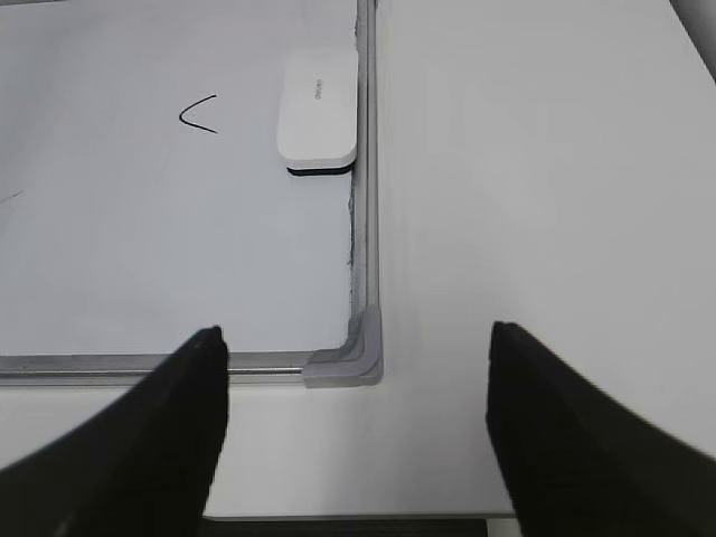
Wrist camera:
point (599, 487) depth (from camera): 7.3 cm
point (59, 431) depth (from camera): 33.0 cm
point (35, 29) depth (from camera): 56.8 cm
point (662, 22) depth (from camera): 51.0 cm
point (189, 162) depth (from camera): 44.3 cm
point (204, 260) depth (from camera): 38.7 cm
